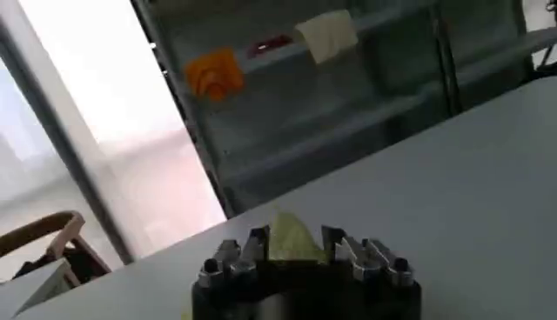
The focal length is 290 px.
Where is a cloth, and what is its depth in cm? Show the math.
Location: (327, 31)
Opposite edges: (307, 44), (352, 22)
Apparent span = sqrt((352 - 307)**2 + (44 - 22)**2) = 50 px
True span ~ 19.2 cm
Distance = focal length * true span / apparent span = 290 * 19.2 / 50 = 111.4 cm
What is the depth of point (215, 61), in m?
0.972
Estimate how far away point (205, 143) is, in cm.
137.6
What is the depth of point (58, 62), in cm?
138.1
